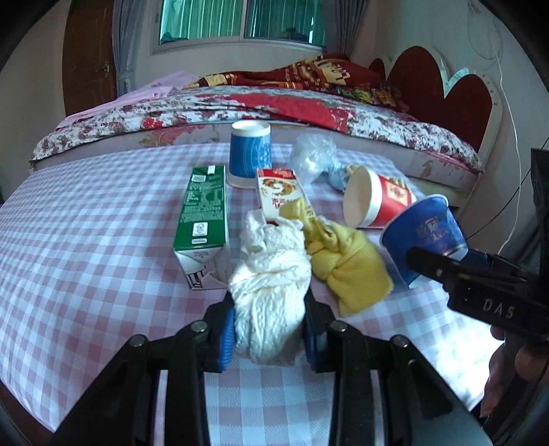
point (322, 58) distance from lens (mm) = 1133
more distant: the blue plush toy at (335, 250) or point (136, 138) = Blue plush toy not found.
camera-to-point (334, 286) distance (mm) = 155
